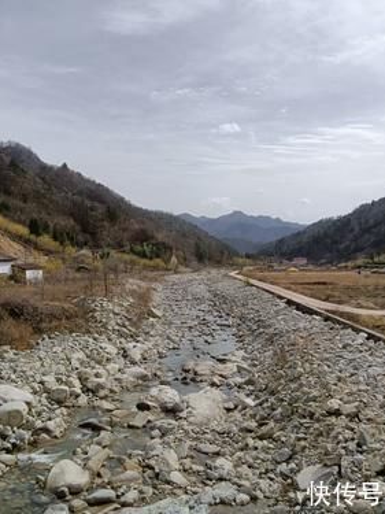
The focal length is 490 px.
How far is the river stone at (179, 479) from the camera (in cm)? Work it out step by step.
Edge pixels: (168, 474), (189, 484)
Actual size ≈ 35.1 cm
Apparent size = sqrt((189 - 168)^2 + (484 - 474)^2) = 23 px
Depth = focal length * actual size / apparent size = 490 * 35.1 / 23 = 747.8 cm
